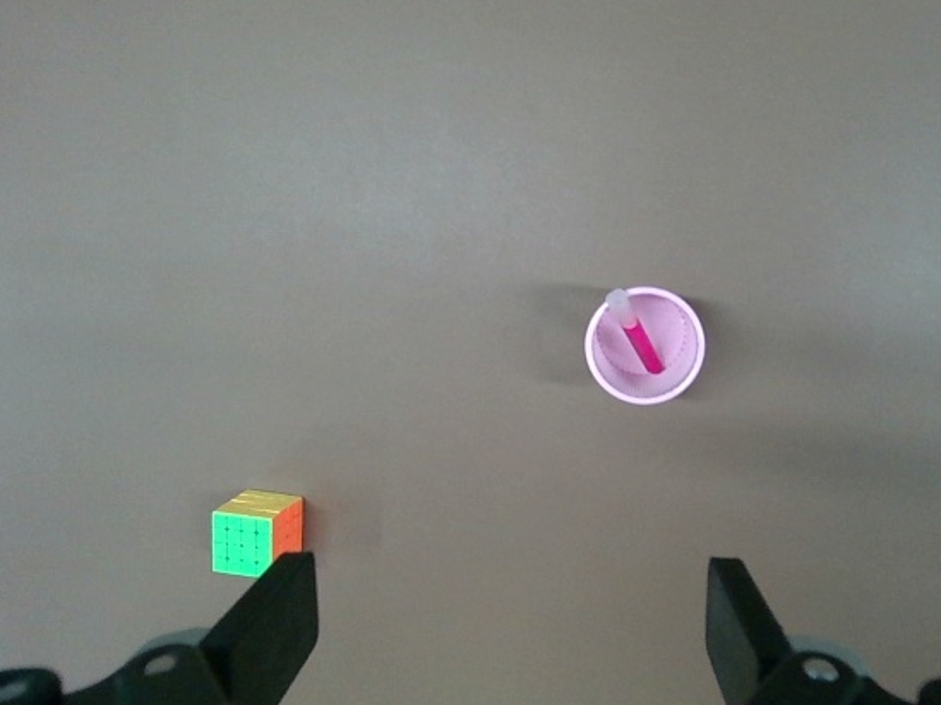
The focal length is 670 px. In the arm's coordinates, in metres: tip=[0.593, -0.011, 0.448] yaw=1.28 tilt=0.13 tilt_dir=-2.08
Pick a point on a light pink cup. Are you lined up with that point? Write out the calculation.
Light pink cup: at (638, 390)
Spot straight below the gripper: (605, 382)
Gap right in the picture ~ 0.030 m
Gap up in the picture ~ 0.001 m
Picture right, in the arm's axes = (cos(yaw), sin(yaw)) = (cos(1.28), sin(1.28)) = (0.287, 0.958)
Picture up, in the arm's axes = (-sin(yaw), cos(yaw)) = (-0.958, 0.287)
Move = gap right * picture right + gap up * picture up = 0.030 * (0.287, 0.958) + 0.001 * (-0.958, 0.287) = (0.008, 0.029) m
New position = tip + move = (0.593, -0.011) + (0.008, 0.029) = (0.601, 0.018) m
Length of the move = sqrt(0.008**2 + 0.029**2) = 0.030 m
Lined up (within 0.02 m)? 0.030 >= 0.02, so no
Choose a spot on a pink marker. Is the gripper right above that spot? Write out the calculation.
Pink marker: at (619, 302)
Spot straight below the gripper: (605, 382)
Gap right in the picture ~ 0.017 m
Gap up in the picture ~ 0.073 m
Picture right, in the arm's axes = (cos(yaw), sin(yaw)) = (cos(1.28), sin(1.28)) = (0.287, 0.958)
Picture up, in the arm's axes = (-sin(yaw), cos(yaw)) = (-0.958, 0.287)
Move = gap right * picture right + gap up * picture up = 0.017 * (0.287, 0.958) + 0.073 * (-0.958, 0.287) = (-0.065, 0.037) m
New position = tip + move = (0.593, -0.011) + (-0.065, 0.037) = (0.528, 0.026) m
Length of the move = sqrt((-0.065)**2 + 0.037**2) = 0.075 m
Lined up (within 0.02 m)? 0.075 >= 0.02, so no
